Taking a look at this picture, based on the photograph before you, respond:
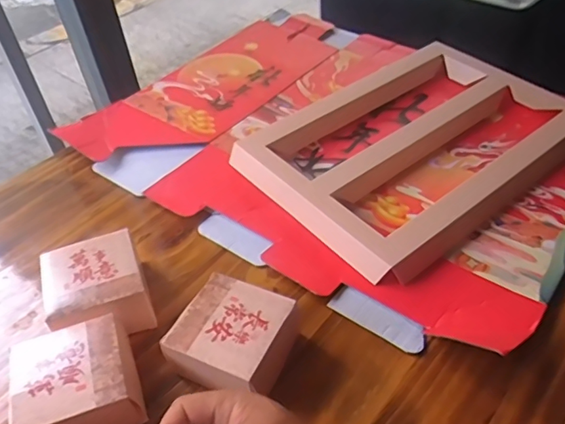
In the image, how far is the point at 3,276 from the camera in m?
0.56

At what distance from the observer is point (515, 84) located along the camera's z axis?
0.72m

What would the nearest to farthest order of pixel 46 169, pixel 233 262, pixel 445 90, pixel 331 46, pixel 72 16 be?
pixel 233 262 → pixel 46 169 → pixel 445 90 → pixel 331 46 → pixel 72 16

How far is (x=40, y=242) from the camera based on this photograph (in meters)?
0.60

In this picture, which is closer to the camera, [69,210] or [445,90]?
[69,210]

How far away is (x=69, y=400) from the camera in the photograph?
39.6cm

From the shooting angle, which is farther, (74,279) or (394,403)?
(74,279)

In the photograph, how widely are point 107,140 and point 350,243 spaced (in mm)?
373

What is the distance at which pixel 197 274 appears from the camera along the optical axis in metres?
0.55

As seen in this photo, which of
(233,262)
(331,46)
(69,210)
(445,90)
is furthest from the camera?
(331,46)

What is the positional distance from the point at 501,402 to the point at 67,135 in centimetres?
61.1

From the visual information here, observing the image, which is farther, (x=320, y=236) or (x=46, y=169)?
(x=46, y=169)

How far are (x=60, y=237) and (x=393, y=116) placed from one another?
0.46 metres

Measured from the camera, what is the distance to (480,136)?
2.218 feet

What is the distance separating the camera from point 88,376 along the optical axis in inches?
16.17

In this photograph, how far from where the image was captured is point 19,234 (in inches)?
24.09

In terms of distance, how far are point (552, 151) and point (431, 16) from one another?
98.5cm

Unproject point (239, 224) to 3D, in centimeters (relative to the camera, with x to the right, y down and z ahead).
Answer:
(-4.7, 1.4, 58.1)

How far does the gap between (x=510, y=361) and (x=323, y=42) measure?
2.066 ft

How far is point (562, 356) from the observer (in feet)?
1.46

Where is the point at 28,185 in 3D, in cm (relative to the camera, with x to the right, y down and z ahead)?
(-32.2, -3.3, 68.0)

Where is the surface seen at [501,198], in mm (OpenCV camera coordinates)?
(263, -16, 601)

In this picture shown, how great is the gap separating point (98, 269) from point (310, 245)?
0.21 meters
